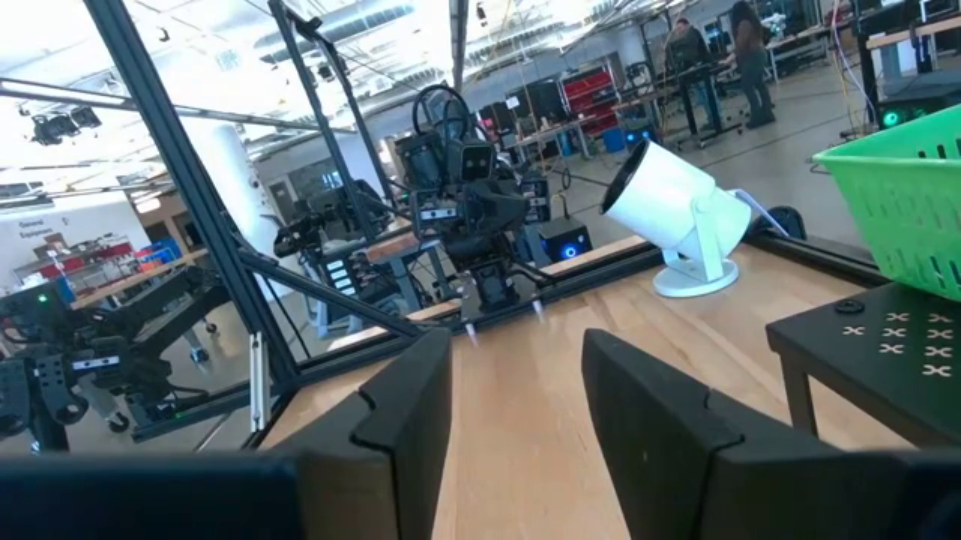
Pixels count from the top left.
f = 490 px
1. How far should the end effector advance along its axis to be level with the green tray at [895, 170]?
Approx. 7.3 centimetres.
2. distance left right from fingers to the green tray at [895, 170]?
From here, 13.4 centimetres to the right.
